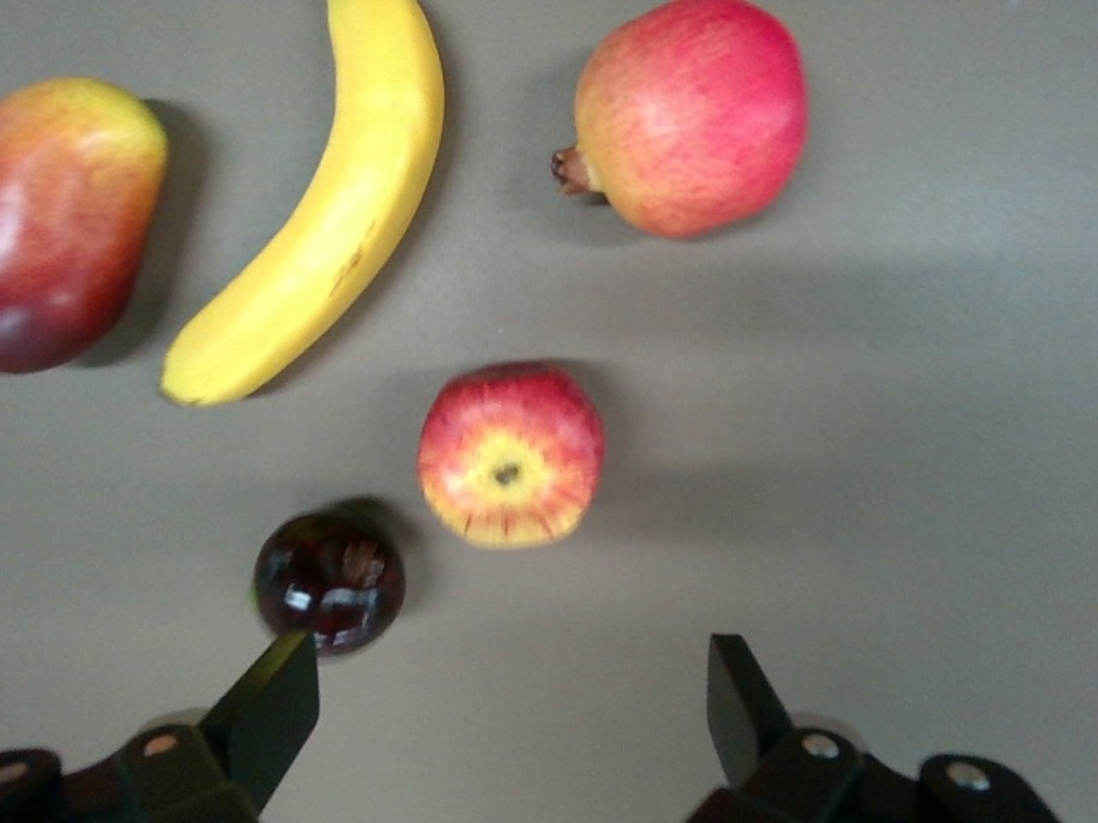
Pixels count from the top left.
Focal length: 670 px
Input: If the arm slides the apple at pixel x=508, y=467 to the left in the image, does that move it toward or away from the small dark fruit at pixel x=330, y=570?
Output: toward
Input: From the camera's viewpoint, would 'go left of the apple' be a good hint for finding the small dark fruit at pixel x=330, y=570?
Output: yes
